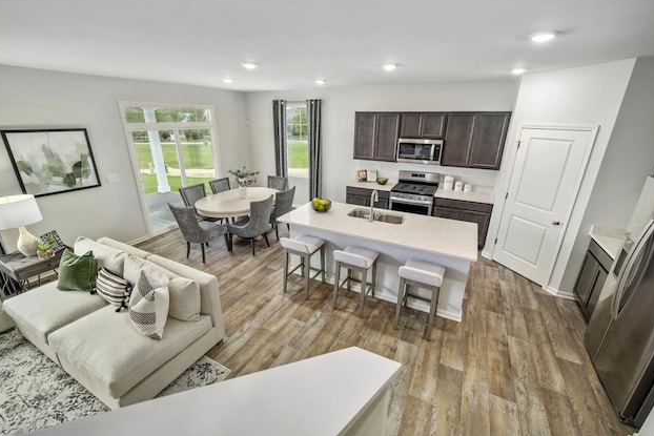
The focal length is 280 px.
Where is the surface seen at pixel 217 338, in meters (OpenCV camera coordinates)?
(-1.04, 1.15, 2.70)

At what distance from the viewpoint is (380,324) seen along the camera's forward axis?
3.02 meters

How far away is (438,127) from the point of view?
15.2 ft

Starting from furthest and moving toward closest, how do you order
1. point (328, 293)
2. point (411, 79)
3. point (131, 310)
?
1. point (411, 79)
2. point (328, 293)
3. point (131, 310)

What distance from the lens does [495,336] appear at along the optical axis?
112 inches

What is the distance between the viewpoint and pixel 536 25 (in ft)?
5.82

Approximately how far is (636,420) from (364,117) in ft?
15.9

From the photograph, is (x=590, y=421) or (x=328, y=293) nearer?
(x=590, y=421)

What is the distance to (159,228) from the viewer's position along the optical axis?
17.4 ft

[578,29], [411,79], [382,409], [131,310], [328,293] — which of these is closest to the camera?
[382,409]

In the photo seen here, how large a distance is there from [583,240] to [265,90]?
6.07 meters

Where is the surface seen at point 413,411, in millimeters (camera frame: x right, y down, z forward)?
(662, 1471, 2138)

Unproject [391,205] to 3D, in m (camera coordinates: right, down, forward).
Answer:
(1.15, -0.22, 4.97)

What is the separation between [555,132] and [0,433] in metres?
5.77

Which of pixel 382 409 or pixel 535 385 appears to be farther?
pixel 535 385

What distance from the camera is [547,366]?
251cm

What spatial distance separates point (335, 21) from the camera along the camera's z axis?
1.77 m

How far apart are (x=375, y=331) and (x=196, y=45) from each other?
3.13 metres

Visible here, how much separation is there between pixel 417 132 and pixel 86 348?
494 cm

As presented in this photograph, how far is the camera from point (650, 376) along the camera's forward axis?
74.5 inches

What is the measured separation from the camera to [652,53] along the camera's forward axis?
240 centimetres

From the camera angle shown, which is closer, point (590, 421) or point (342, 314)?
point (590, 421)

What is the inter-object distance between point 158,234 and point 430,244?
4.77m
